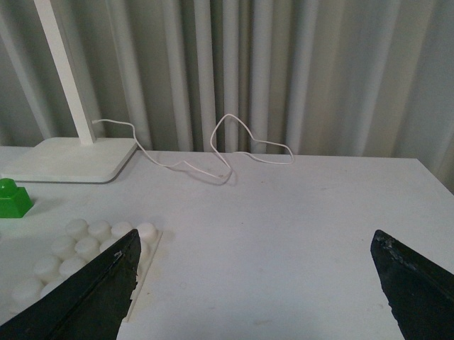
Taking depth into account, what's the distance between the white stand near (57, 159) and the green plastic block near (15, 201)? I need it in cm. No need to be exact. 15
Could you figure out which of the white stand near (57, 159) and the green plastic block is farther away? white stand
